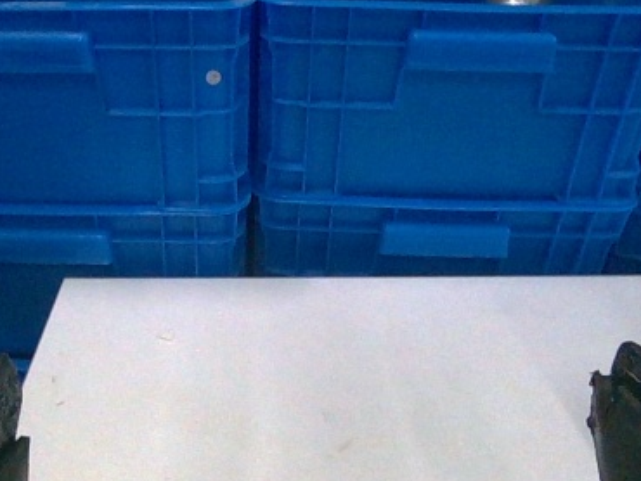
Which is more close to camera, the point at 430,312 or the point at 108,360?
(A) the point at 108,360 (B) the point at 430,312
A
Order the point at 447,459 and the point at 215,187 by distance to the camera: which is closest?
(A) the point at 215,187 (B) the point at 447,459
B
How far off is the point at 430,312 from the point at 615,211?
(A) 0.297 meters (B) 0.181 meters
B
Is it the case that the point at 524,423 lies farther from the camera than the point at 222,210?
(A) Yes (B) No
B
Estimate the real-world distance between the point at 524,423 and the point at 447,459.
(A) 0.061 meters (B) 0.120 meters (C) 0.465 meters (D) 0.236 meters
A
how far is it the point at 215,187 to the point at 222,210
0.018 meters
